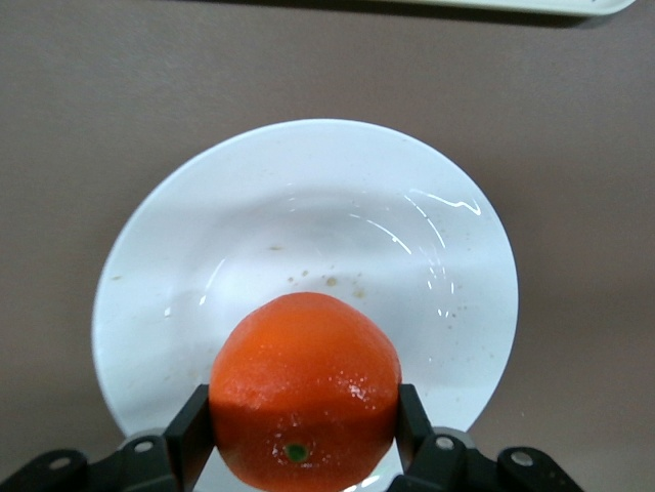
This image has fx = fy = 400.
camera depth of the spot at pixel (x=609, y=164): 25.2 cm.
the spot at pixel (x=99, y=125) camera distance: 19.1 cm.
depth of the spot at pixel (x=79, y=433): 22.8 cm.
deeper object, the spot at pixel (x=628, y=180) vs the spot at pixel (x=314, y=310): The spot at pixel (x=628, y=180).
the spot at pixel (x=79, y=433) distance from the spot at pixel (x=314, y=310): 18.2 cm.
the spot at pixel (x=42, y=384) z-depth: 21.7 cm.
